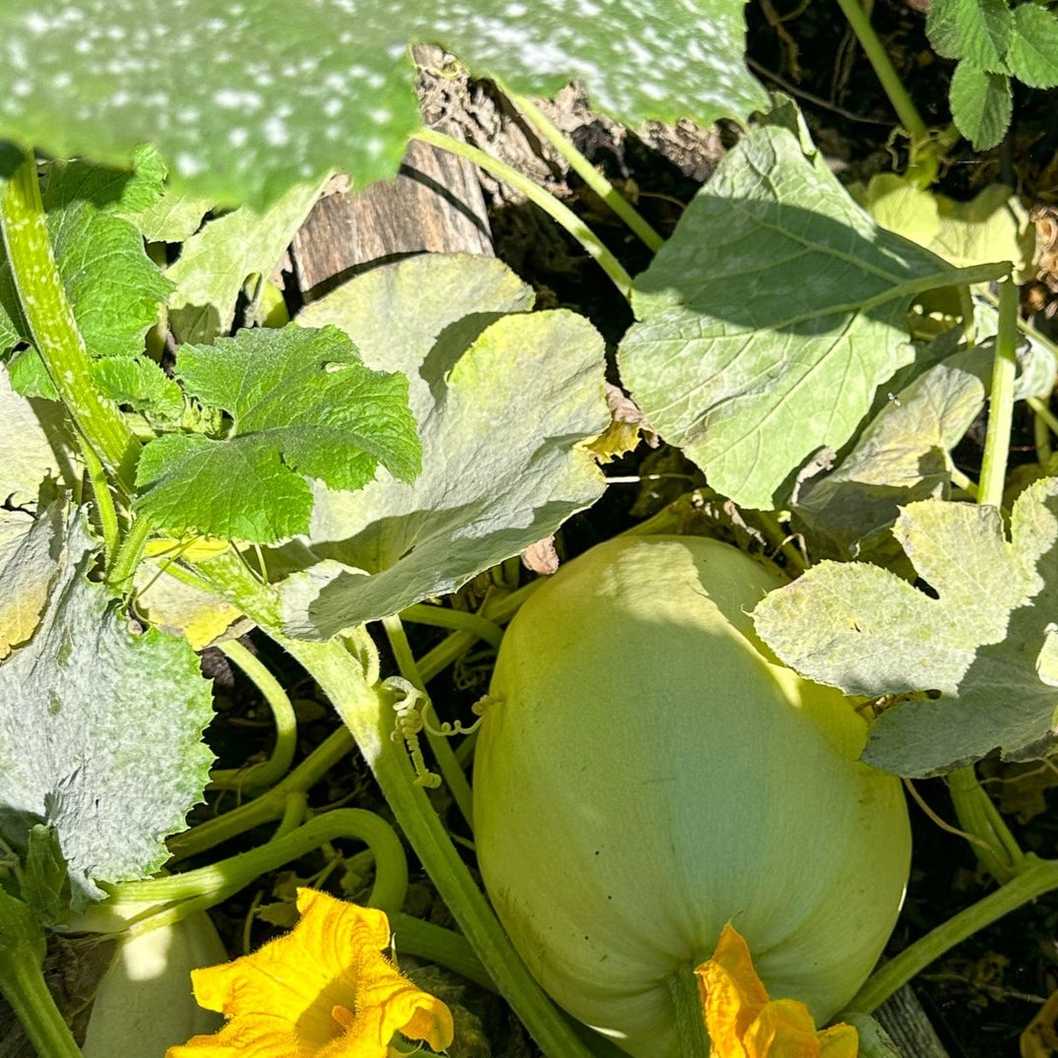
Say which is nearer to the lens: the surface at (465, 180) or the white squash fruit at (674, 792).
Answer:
white squash fruit at (674, 792)
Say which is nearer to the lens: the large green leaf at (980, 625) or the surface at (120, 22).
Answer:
surface at (120, 22)
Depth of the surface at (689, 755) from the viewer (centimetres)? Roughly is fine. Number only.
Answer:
92
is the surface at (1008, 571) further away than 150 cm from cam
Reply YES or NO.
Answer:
NO
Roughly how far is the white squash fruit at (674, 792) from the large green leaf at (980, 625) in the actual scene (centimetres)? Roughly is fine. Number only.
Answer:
15
